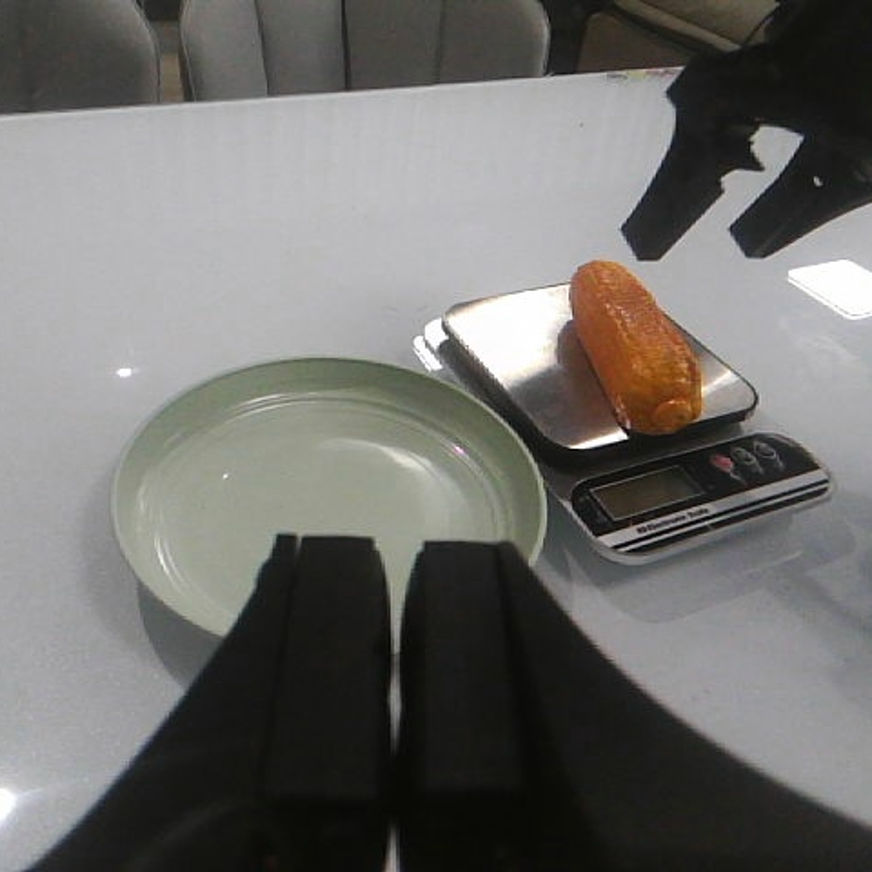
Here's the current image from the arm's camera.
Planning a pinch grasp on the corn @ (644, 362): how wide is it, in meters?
0.045 m.
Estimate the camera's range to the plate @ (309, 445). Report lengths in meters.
0.460 m.
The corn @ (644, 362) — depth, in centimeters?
42.9 cm.
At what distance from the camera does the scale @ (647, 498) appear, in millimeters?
428 mm.
